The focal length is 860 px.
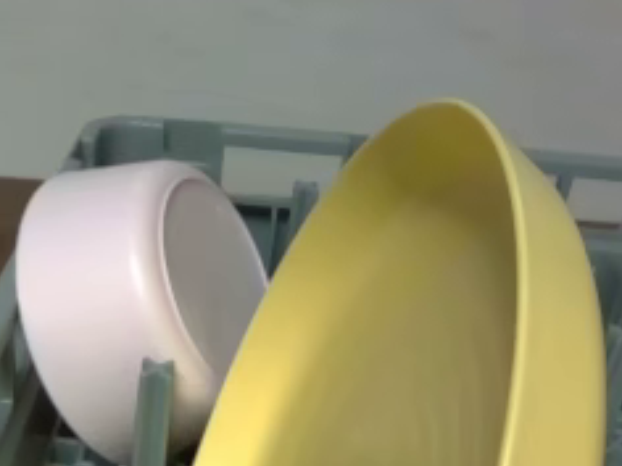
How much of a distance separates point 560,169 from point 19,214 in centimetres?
32.0

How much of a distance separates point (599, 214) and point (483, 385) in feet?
1.67

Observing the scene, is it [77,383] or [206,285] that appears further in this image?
[206,285]

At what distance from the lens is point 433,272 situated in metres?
0.22

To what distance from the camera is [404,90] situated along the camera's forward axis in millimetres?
604

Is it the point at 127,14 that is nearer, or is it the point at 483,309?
the point at 483,309

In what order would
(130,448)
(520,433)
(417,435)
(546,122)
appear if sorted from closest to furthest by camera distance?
(520,433) < (417,435) < (130,448) < (546,122)

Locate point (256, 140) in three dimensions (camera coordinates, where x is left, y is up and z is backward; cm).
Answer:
(2.9, 4.7, -45.1)

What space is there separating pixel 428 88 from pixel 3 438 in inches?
16.33

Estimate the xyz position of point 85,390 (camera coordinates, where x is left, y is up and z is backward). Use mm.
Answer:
(74, -52, -274)

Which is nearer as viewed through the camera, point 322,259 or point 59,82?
point 322,259

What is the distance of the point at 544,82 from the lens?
2.015 ft

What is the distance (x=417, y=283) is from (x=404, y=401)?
30 mm

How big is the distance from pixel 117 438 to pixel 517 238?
187mm

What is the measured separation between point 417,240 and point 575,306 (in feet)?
0.32

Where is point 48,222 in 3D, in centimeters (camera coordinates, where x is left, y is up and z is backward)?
(9.0, 0.4, -28.5)

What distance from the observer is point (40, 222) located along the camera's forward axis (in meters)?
0.29

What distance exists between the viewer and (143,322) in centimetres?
27.1

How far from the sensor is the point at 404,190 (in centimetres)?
22.9

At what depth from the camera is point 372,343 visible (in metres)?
0.24

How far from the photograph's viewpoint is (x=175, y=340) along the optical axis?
27.4 centimetres

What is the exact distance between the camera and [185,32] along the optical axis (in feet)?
1.86

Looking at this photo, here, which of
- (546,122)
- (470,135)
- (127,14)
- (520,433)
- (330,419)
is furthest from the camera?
(546,122)
